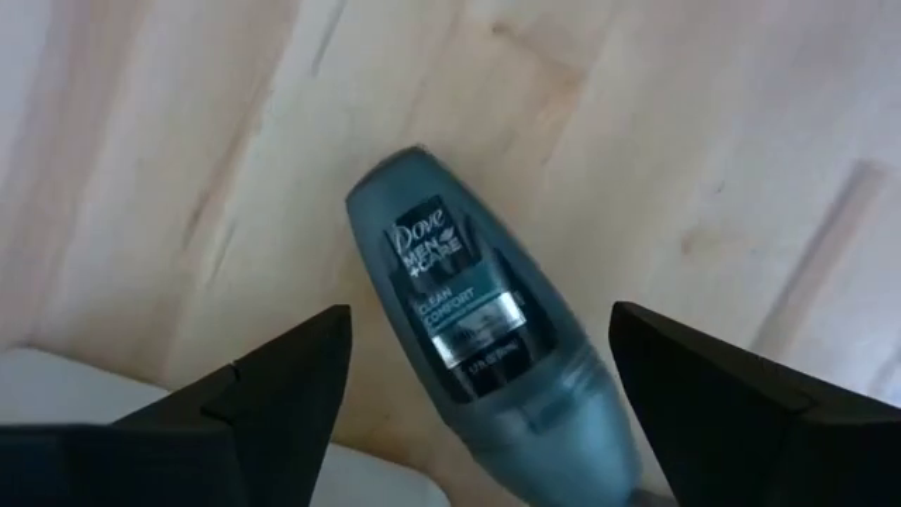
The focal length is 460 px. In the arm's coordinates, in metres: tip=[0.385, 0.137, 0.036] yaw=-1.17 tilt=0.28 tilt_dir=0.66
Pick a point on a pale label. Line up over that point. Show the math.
Pale label: pixel (472, 317)
Where the gripper would land: (491, 325)
Gap right in the picture ≈ -0.005 m
Gap up in the picture ≈ 0.001 m
Picture right, in the arm's axes = (cos(yaw), sin(yaw)) = (cos(-1.17), sin(-1.17)) = (0.390, -0.921)
Picture up, in the arm's axes = (-sin(yaw), cos(yaw)) = (0.921, 0.390)
Move = gap right × picture right + gap up × picture up = -0.005 × (0.390, -0.921) + 0.001 × (0.921, 0.390) = (-0.001, 0.005) m
Goal = tip + move = (0.385, 0.137) + (-0.001, 0.005) = (0.384, 0.142) m
Length of the move = √((-0.001)² + 0.005²) = 0.005 m
Lined up before the move (within 0.02 m)? 0.005 < 0.02, so yes
